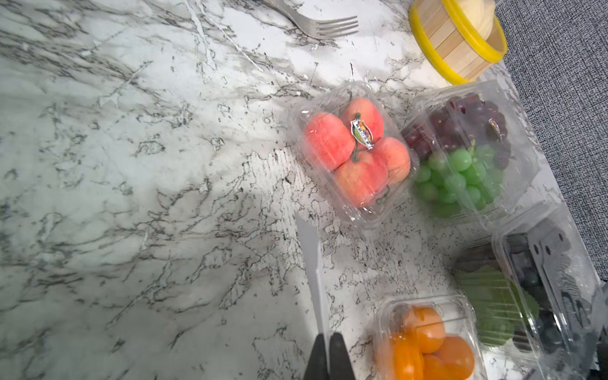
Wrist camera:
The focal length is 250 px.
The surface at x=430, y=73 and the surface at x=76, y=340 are 17.4in apart.
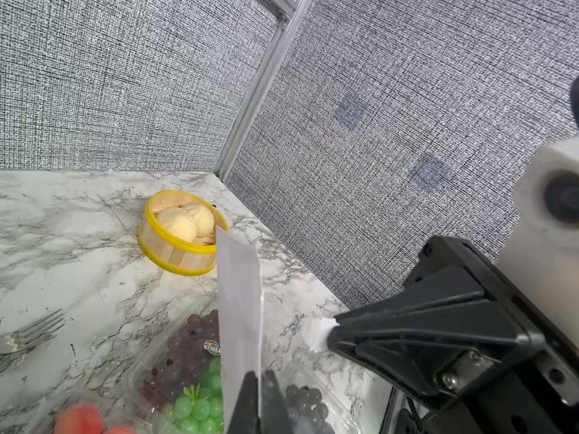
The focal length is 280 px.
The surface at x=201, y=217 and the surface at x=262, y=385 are 18.5in apart.
